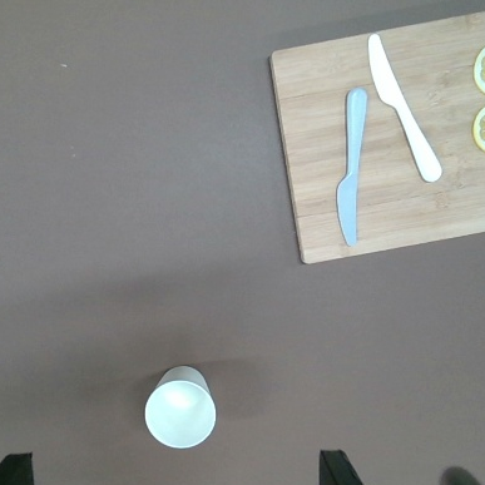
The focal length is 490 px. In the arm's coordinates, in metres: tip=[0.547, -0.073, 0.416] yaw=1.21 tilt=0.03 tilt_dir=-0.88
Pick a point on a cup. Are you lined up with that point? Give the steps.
Cup: pixel (178, 411)
Where the gripper would land: (200, 283)
Error right in the image ≈ -0.025 m
Error up in the image ≈ -0.135 m
Image right, in the arm's axes = (cos(yaw), sin(yaw)) = (cos(1.21), sin(1.21)) = (0.353, 0.936)
Image up, in the arm's axes = (-sin(yaw), cos(yaw)) = (-0.936, 0.353)
Move = error right × image right + error up × image up = -0.025 × (0.353, 0.936) + (-0.135) × (-0.936, 0.353) = (0.118, -0.071) m
New position = tip + move = (0.547, -0.073) + (0.118, -0.071) = (0.665, -0.144) m
Distance to move = √(0.118² + (-0.071)²) = 0.138 m
Lined up (within 0.02 m)? 0.138 ≥ 0.02, so no
